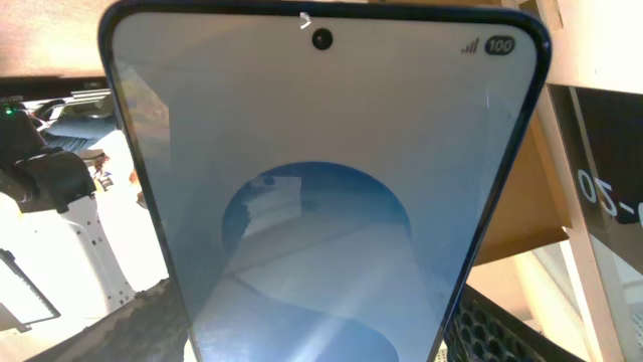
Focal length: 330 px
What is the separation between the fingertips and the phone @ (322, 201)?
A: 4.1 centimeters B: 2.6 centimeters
A
